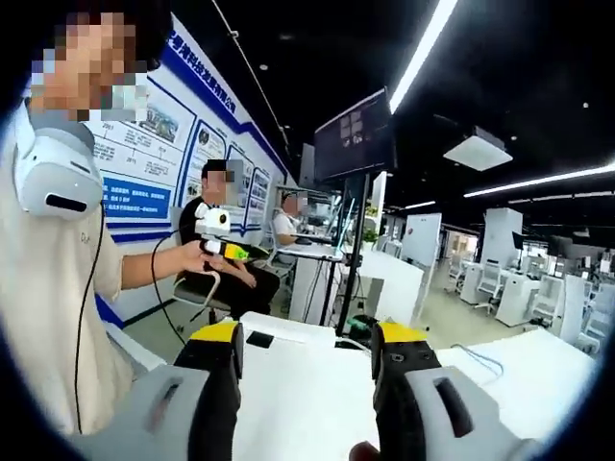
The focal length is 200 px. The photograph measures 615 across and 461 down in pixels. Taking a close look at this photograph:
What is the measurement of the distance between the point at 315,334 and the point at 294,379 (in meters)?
0.156

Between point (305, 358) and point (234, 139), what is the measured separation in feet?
9.085

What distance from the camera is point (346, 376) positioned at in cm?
29.5

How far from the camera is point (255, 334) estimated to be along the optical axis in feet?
1.293

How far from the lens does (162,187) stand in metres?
1.337

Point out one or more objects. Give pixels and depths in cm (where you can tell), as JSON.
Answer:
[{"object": "bench", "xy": [538, 370]}, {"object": "power strip", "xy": [279, 332], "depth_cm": 40.9}]

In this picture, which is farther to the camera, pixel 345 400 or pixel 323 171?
pixel 323 171

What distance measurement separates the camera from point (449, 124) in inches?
82.34

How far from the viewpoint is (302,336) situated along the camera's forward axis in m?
0.406

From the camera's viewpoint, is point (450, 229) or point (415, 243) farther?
point (450, 229)

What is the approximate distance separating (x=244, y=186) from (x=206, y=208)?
9.439 ft

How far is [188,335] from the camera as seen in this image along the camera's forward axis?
1.243m

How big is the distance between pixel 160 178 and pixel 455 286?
528.2 cm

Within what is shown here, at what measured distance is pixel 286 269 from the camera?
91.54 inches

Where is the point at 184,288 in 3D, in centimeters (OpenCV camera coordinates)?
(-75.7, 34.5, 104.7)

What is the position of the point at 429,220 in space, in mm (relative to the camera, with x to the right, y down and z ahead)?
(1449, -149, 2091)

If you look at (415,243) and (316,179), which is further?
(415,243)

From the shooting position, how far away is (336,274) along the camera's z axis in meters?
1.739
